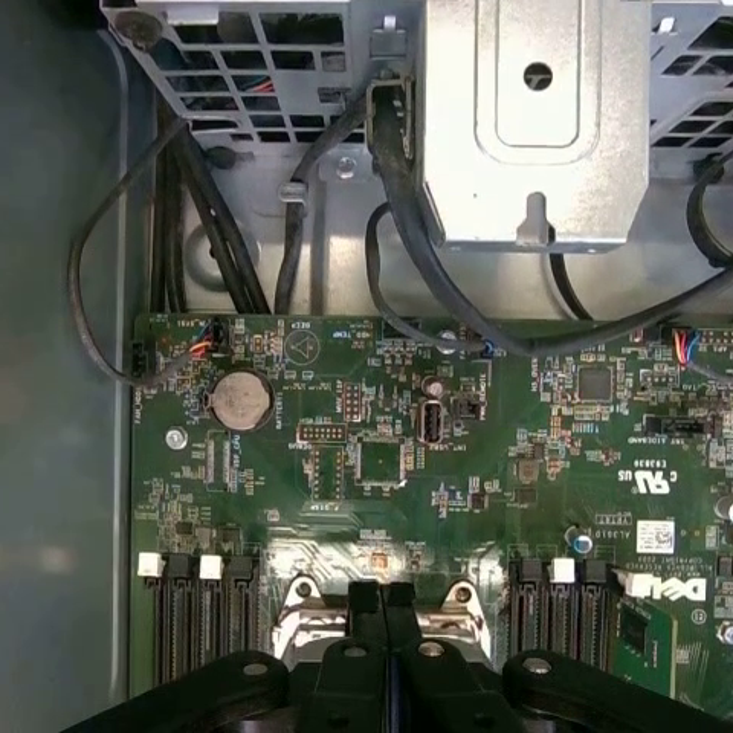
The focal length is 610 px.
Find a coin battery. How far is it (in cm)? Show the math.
Location: (240, 400)
Endpoints: (221, 379), (263, 421)
Size in pixels = √((263 - 221)² + (421 - 379)²) = 59 px
Physical size ≈ 2.0 cm
Depth = focal length · physical size / size in pixels = 610 · 2.0 / 59 = 20.7 cm
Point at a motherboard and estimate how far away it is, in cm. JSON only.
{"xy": [474, 460], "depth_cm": 21.1}
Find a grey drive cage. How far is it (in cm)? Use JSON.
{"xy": [535, 124], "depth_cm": 12.9}
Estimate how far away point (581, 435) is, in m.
0.210
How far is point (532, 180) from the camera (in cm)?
12.9
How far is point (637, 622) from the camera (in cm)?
19.0
